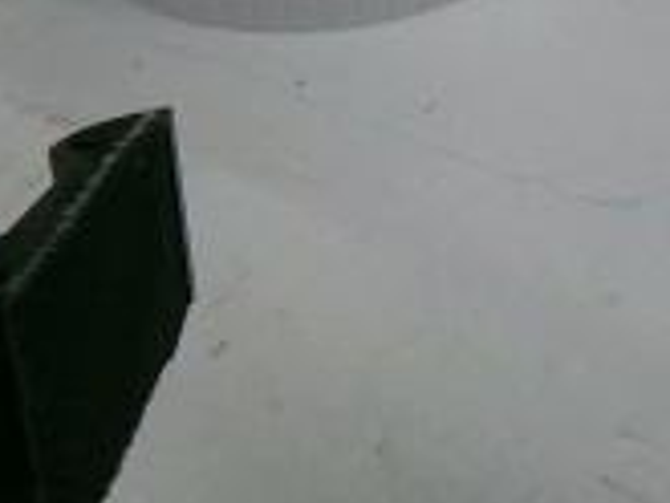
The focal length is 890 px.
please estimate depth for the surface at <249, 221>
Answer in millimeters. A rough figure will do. 213 mm
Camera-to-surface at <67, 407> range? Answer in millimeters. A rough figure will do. 84 mm
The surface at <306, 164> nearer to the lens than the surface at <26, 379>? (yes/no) no
